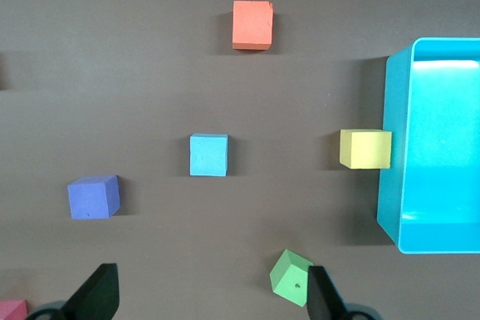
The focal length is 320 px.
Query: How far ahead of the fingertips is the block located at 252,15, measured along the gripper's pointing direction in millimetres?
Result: 343 mm in the pointing direction.
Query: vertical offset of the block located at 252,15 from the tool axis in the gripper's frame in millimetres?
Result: That's 231 mm up, gripper frame.
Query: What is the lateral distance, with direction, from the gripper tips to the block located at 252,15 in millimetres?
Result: Probably 38 mm right.
